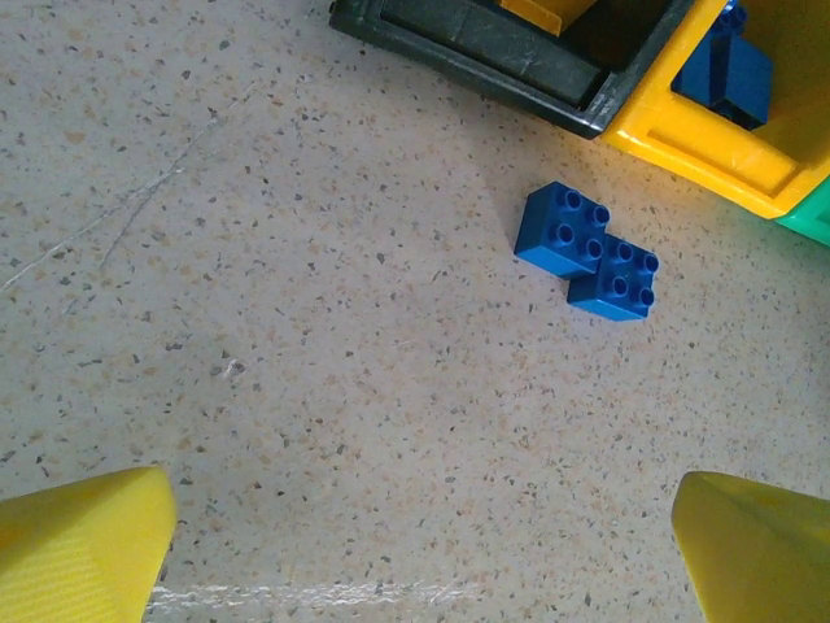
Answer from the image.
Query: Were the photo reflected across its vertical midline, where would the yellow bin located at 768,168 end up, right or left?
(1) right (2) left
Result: 2
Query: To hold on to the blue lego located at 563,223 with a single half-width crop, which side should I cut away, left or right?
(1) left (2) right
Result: 1
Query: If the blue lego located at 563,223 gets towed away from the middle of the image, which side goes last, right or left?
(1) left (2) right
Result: 1
